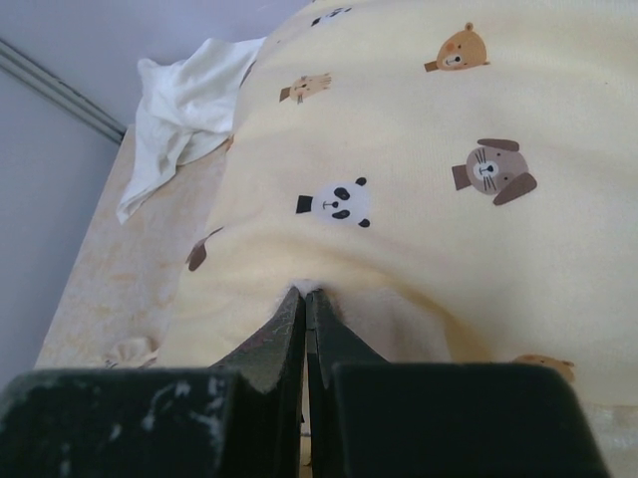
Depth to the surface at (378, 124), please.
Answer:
Close to 18.2cm.
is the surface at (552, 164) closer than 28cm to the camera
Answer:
yes
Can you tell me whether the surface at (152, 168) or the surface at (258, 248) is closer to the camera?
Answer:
The surface at (258, 248), I think.
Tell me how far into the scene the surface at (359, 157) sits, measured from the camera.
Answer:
About 17.7cm from the camera.
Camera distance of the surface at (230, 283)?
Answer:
It's about 17.3cm away.
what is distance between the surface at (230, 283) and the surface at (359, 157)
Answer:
approx 8.0cm
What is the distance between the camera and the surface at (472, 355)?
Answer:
Looks like 14.1cm.
